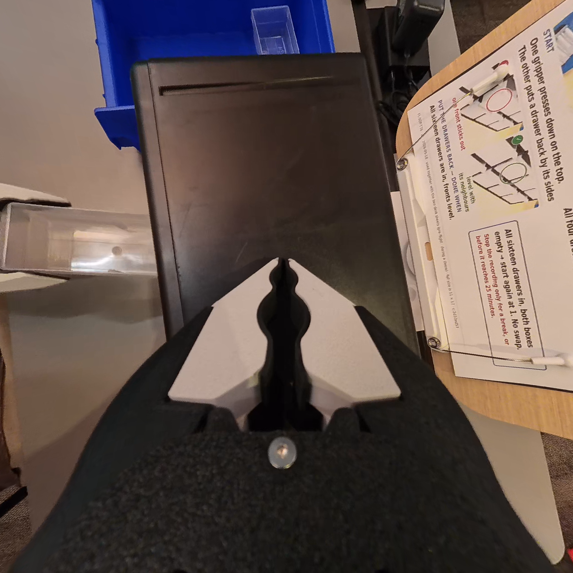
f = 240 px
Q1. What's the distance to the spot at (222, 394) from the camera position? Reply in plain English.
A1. 6.4 cm.

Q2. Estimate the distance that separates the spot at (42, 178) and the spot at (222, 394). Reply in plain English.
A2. It's about 47.5 cm.

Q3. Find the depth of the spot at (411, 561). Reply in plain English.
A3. I'd estimate 3.7 cm.

